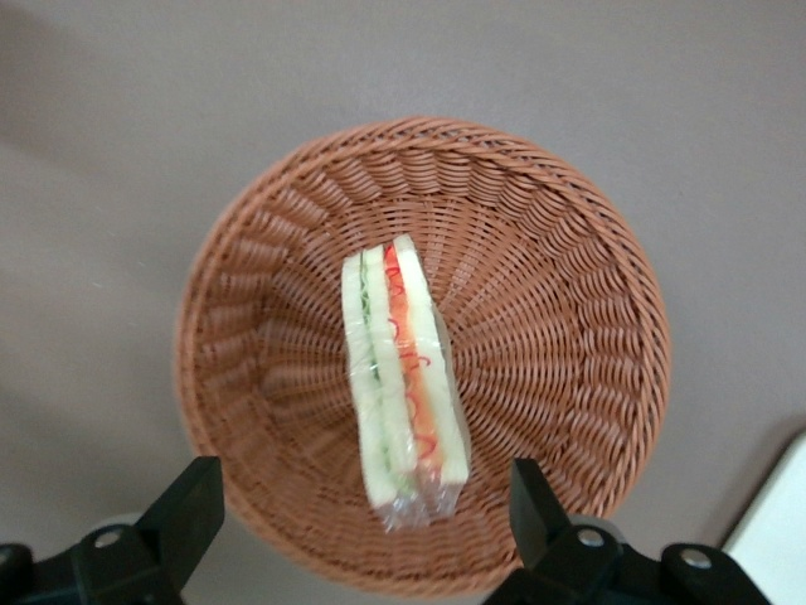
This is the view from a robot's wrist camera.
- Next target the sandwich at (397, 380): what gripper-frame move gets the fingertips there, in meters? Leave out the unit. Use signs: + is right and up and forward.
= [+0.008, +0.004, +0.079]
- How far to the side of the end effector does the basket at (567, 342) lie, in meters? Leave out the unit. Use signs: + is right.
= +0.118
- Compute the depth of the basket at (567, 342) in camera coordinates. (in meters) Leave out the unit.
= 0.318
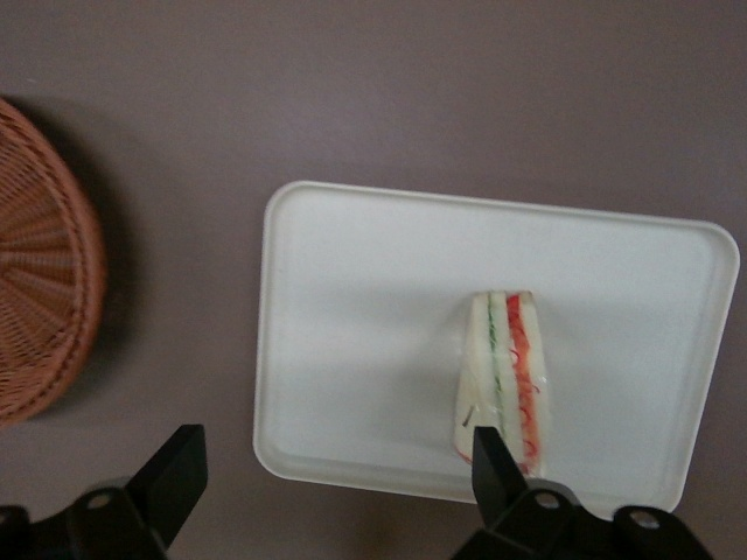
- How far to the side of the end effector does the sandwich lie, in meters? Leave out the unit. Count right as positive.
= +0.108
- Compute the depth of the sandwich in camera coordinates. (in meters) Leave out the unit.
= 0.331
